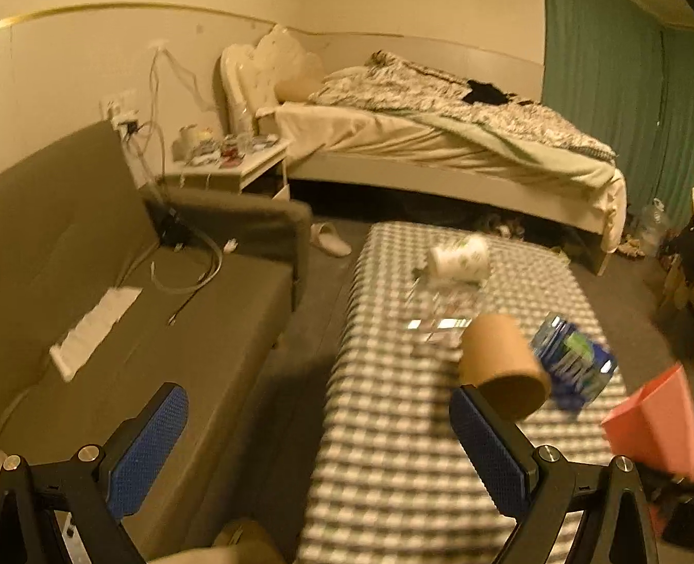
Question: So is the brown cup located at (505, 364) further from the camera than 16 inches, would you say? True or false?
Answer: False

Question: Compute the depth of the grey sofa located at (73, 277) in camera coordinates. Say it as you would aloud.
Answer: Twenty-three inches

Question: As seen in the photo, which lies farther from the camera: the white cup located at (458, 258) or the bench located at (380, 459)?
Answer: The white cup

